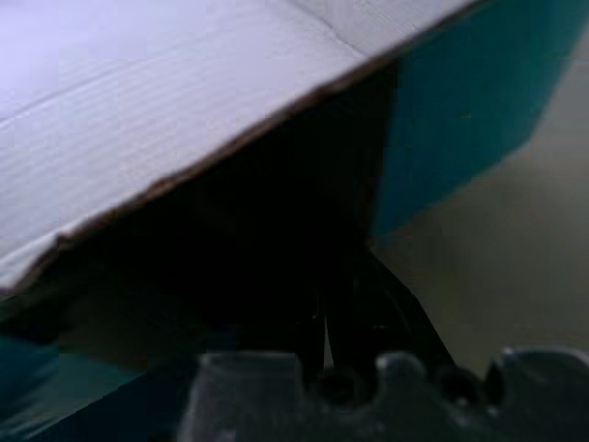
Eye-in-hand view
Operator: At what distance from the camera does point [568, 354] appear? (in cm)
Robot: 5.8
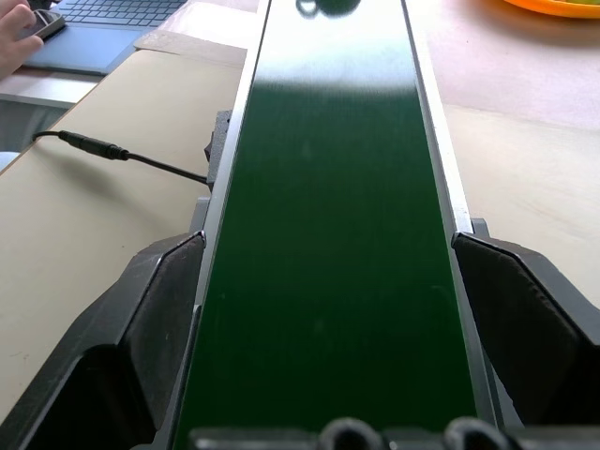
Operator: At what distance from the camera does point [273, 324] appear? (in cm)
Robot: 10.5
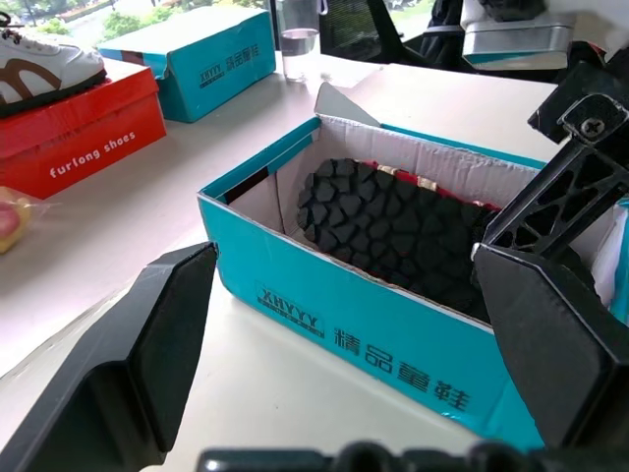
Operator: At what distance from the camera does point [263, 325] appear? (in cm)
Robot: 23.9
